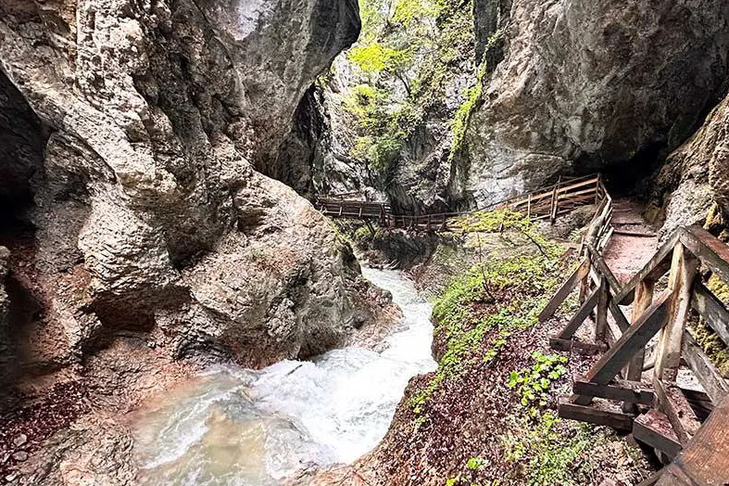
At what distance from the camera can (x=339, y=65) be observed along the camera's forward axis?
29449 millimetres

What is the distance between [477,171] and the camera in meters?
13.7

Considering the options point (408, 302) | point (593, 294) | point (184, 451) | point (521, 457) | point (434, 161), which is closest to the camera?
point (521, 457)

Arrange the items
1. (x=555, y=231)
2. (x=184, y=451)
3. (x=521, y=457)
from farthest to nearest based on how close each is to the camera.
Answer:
(x=555, y=231), (x=184, y=451), (x=521, y=457)

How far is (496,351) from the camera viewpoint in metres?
4.83

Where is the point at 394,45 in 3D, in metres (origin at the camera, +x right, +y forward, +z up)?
(2.06, 21.16, 11.64)

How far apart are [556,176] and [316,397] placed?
439 inches

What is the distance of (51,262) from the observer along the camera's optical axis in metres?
7.36

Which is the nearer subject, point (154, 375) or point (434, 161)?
point (154, 375)

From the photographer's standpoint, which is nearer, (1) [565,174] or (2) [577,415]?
(2) [577,415]

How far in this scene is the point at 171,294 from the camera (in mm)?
7975

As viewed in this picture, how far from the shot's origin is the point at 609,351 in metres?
2.39

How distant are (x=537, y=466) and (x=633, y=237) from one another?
8.32 metres

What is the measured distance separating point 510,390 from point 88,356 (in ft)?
24.1

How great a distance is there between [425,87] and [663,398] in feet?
62.0

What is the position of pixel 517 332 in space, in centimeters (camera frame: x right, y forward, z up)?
(241, 501, -139)

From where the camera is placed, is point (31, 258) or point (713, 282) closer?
point (713, 282)

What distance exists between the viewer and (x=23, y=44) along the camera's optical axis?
23.4ft

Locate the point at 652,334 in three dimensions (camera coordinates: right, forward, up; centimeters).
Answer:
(209, 219, -66)

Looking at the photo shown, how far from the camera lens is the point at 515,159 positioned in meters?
12.6

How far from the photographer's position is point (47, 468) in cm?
528

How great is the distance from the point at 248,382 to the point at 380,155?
1595 cm

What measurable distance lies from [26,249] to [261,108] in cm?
589
